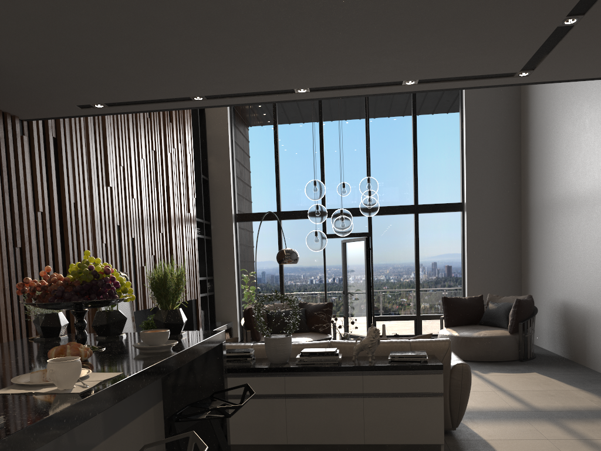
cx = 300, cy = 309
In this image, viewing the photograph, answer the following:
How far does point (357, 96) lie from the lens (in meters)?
3.72

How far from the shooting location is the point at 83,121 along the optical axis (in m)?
4.84

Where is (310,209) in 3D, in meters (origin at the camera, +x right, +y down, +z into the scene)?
(0.12, -1.20, 6.23)

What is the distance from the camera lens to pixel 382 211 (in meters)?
9.55

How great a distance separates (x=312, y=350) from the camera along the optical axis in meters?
3.94

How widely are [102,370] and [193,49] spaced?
6.93 feet

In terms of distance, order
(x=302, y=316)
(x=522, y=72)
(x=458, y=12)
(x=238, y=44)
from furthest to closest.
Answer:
(x=302, y=316) > (x=522, y=72) > (x=238, y=44) > (x=458, y=12)

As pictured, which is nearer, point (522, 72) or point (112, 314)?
point (112, 314)

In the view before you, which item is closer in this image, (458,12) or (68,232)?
(458,12)

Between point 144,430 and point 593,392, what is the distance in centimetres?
499

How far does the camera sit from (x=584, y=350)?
6771mm

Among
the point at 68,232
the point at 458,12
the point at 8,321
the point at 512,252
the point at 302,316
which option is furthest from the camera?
the point at 512,252

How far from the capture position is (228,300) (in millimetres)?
9825

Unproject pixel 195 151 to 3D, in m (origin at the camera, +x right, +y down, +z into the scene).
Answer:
(-1.87, -2.82, 9.17)

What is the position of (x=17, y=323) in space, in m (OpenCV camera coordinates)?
(-2.11, 0.11, 3.83)

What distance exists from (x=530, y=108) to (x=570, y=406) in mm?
5683

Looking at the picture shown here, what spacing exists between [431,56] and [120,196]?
12.2ft

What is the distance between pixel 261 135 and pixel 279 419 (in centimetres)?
725

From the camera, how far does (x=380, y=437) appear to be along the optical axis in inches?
149

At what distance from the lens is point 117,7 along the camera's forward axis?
236cm

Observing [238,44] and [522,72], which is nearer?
[238,44]

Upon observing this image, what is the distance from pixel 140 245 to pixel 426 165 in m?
5.75

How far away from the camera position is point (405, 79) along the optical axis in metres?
3.42
